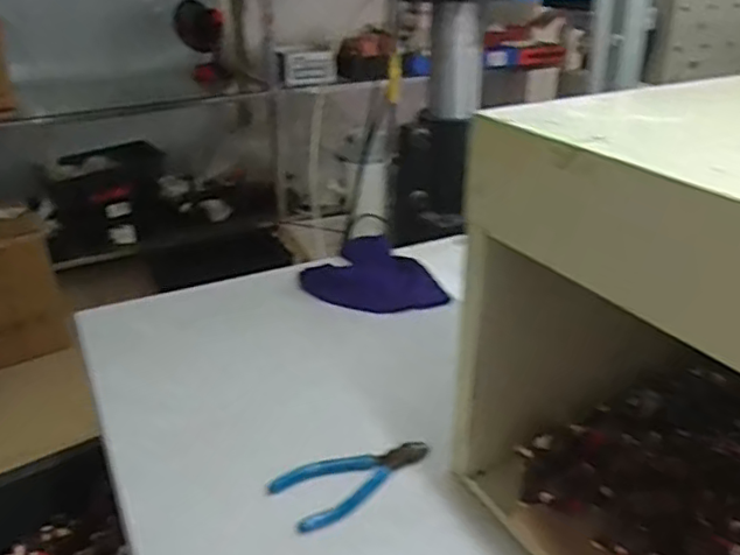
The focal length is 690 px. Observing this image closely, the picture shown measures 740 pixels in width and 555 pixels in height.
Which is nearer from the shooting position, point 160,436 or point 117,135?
point 160,436

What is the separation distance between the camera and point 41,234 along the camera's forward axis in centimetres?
177.5

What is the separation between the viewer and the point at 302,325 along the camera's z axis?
72.6cm

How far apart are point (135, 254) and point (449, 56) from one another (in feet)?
5.294

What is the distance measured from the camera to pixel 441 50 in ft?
3.300

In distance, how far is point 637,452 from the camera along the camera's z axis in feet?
1.583

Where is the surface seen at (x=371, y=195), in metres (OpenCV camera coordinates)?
(0.003, -0.124, 1.039)

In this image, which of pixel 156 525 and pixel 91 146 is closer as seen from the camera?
pixel 156 525

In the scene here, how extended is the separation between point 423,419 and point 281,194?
1.919 metres

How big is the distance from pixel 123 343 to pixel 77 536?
0.640ft

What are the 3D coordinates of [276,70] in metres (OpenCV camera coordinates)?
(-0.328, -0.723, 2.396)

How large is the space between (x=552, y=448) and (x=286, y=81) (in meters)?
2.150

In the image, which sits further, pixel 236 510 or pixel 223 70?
pixel 223 70

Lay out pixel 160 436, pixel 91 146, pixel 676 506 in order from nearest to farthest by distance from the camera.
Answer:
pixel 676 506 → pixel 160 436 → pixel 91 146

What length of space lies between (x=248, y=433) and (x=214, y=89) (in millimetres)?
2209

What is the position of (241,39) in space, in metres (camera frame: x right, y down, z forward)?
(-0.505, -0.935, 2.691)

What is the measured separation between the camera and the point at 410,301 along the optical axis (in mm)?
755

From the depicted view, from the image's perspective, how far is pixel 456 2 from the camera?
0.979m

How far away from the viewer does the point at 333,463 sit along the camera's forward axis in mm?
536

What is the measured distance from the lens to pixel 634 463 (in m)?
0.478

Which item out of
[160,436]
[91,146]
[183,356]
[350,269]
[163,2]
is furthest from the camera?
[163,2]

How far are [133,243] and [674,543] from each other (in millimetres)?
2112

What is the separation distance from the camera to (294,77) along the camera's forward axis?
2467 millimetres
